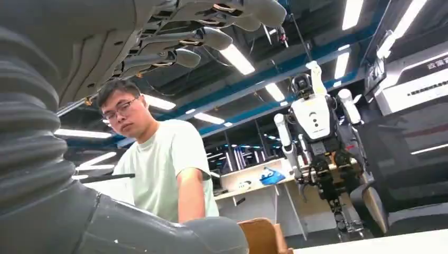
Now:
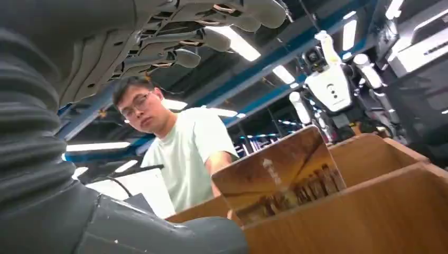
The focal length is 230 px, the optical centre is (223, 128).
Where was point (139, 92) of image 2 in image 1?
[123, 98]
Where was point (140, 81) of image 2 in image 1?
[127, 86]
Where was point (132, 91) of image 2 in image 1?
[117, 96]
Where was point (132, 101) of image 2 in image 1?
[116, 105]
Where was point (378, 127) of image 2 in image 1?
[351, 161]
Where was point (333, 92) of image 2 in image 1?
[314, 120]
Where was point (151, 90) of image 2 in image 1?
[137, 95]
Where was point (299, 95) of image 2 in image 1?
[283, 117]
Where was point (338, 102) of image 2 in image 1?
[318, 131]
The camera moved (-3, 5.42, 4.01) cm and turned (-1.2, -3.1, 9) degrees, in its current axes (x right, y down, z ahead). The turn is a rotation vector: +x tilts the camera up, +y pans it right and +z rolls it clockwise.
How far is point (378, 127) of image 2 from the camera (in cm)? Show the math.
Same point in image 1: (351, 161)
Lens distortion: small
Corrected for the turn = (351, 161) rotated by (1.2, 3.1, -9) degrees = (371, 135)
Parallax in y = 135 - 127 = 8 px, too small to triangulate
Estimated depth ≈ 174.1 cm
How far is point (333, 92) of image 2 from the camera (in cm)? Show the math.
Same point in image 1: (314, 120)
Lens distortion: small
Corrected for the turn = (314, 120) rotated by (1.2, 3.1, -9) degrees = (326, 99)
Parallax in x = 326 - 333 = -7 px, too small to triangulate
Estimated depth ≈ 178.3 cm
